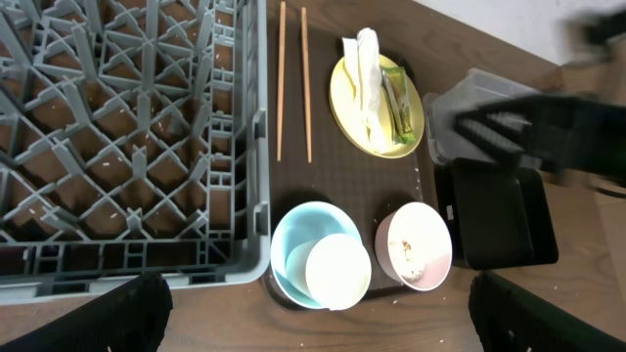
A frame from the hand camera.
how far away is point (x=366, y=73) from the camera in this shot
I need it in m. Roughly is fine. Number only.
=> 0.50
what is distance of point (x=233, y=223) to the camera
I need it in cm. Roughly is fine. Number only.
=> 36
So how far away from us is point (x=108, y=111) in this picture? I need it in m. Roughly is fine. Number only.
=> 0.34
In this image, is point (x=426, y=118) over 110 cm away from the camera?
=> No.
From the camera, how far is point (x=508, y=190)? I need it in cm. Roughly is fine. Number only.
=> 64
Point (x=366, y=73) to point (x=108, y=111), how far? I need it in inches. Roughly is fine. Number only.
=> 14
